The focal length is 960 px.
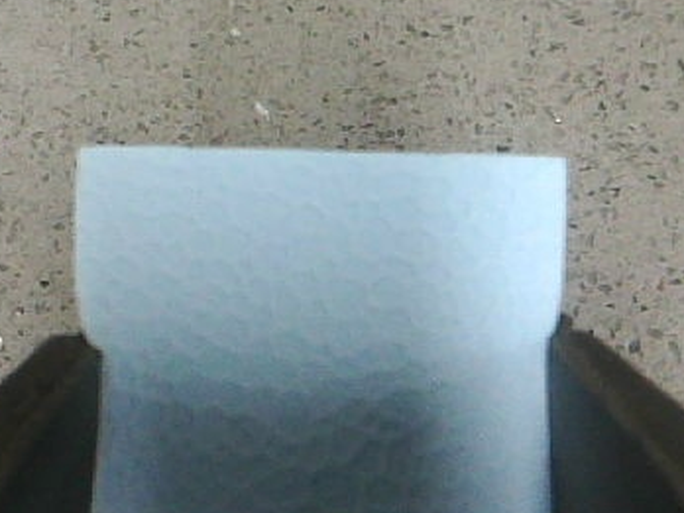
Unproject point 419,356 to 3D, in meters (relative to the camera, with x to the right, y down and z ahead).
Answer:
(0.009, 0.011, 0.112)

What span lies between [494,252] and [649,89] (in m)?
0.14

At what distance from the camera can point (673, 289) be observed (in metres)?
0.23

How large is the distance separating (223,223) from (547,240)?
0.04 meters

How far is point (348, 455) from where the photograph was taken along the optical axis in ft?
0.37

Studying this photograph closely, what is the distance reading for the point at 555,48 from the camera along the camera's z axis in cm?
24.5

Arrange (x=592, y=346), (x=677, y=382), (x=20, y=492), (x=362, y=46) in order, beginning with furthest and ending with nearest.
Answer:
1. (x=362, y=46)
2. (x=677, y=382)
3. (x=592, y=346)
4. (x=20, y=492)

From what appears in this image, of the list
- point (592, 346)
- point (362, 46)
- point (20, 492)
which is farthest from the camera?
point (362, 46)

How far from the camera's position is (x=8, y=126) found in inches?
10.91

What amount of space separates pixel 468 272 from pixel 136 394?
0.135 feet

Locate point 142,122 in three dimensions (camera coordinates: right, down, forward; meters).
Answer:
(-0.056, -0.038, 0.268)

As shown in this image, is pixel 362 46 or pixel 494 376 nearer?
pixel 494 376

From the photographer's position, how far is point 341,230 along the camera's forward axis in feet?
0.37

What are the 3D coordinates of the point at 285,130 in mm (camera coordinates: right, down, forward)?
(-15, -34, 258)

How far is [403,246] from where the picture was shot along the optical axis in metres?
0.11

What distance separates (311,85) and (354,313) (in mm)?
155

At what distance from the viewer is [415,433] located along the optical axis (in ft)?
0.37

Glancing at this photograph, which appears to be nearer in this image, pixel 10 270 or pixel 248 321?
pixel 248 321

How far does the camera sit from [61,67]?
276mm

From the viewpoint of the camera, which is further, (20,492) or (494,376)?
(494,376)

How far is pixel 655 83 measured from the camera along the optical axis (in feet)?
0.78

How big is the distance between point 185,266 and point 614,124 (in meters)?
0.16

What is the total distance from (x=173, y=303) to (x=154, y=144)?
6.31 inches
